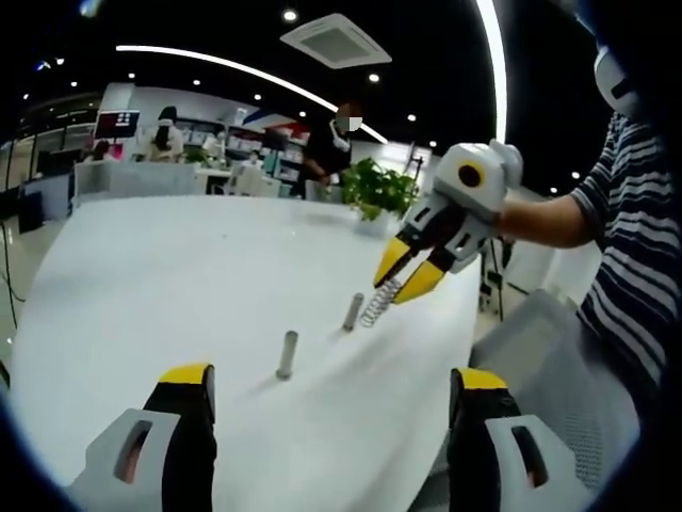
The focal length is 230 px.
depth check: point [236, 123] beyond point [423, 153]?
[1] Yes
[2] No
2
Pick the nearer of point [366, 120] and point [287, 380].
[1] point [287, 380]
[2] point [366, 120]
1
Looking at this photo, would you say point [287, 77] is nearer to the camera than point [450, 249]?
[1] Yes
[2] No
2
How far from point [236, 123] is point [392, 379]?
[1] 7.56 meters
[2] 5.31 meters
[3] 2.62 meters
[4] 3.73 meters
2
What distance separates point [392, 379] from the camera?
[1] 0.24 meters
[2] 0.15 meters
1
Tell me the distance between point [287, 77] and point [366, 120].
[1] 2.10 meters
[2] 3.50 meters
1
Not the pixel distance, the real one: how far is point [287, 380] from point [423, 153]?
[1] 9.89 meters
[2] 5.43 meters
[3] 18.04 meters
2
